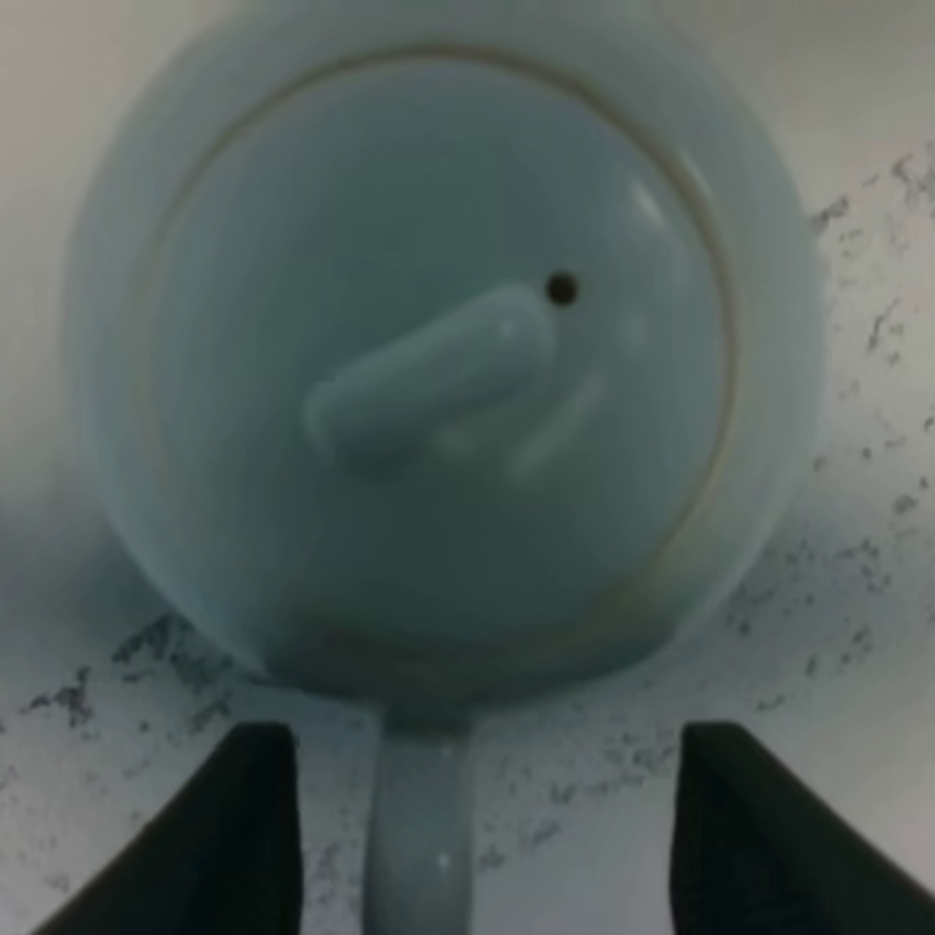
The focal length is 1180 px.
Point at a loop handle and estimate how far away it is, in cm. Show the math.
Location: (419, 840)
Edges: (367, 833), (472, 833)
Apparent size = 472 - 367 = 105 px
Real size ≈ 1.6 cm
Depth = focal length * real size / apparent size = 1180 * 1.6 / 105 = 18.0 cm
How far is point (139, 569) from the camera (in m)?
0.170
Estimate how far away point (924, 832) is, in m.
0.177
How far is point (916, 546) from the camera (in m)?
0.170
